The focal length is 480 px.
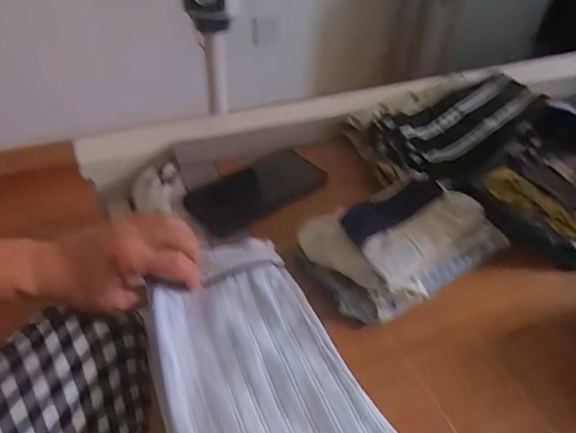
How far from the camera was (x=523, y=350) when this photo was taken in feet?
1.417

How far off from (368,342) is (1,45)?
2.219 feet

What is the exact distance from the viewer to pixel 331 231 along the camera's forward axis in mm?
441

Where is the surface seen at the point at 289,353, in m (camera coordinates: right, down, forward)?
(0.001, 0.113, 0.397)

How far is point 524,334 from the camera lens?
0.445 metres

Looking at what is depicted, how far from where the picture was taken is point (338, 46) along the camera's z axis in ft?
4.304

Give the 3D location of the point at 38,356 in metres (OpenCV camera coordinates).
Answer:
(-0.206, 0.115, 0.398)

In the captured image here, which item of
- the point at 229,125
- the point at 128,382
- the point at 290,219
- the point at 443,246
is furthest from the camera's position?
the point at 229,125

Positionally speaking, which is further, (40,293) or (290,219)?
(290,219)

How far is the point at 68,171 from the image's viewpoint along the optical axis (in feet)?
3.594

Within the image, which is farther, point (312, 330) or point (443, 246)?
point (443, 246)

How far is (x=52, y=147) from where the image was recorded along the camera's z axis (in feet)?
3.590

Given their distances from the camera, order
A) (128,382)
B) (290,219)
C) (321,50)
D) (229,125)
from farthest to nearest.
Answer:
(321,50)
(229,125)
(290,219)
(128,382)

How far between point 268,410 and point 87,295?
0.560 feet

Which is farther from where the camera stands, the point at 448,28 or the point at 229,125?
the point at 448,28

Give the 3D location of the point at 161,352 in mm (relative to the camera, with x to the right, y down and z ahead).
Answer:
(-101, 108, 385)

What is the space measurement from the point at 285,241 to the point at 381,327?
0.166m

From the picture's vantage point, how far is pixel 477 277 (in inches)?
19.41

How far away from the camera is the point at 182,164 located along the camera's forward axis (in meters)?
0.555

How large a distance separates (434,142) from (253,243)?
28.4 centimetres

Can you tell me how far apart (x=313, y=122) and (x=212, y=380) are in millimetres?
400

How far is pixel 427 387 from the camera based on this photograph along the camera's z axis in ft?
1.315
